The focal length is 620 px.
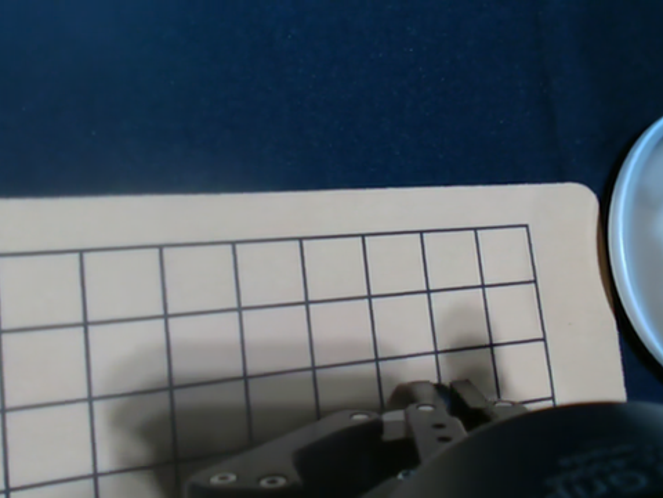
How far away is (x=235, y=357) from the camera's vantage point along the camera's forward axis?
0.21 metres

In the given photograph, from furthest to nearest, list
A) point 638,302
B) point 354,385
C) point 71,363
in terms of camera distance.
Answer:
point 638,302 > point 354,385 > point 71,363

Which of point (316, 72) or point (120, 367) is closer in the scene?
point (120, 367)

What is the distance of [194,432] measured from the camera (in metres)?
0.20

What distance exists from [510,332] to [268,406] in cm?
9.8

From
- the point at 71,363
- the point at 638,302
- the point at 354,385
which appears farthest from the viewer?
the point at 638,302

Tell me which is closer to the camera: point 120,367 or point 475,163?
point 120,367

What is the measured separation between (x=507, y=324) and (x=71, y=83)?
6.98 inches

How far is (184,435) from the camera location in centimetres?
19.8

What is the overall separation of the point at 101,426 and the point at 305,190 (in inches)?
4.02

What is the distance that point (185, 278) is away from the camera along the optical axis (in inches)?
8.10

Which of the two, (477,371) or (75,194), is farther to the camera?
(477,371)

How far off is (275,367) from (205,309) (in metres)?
0.03

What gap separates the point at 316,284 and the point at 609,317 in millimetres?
126

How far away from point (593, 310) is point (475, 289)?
2.13 inches

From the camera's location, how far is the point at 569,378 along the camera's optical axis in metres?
0.25

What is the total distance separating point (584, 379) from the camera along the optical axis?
0.25 meters

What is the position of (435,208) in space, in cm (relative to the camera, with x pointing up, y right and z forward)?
(1.6, 4.0, 23.9)

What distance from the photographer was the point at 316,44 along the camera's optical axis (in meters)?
0.23

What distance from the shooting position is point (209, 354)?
20.4 centimetres

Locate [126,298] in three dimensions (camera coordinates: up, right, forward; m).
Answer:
(-0.016, -0.065, 0.199)

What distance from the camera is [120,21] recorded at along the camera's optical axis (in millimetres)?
212

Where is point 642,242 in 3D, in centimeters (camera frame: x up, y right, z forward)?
(0.2, 11.8, 23.6)
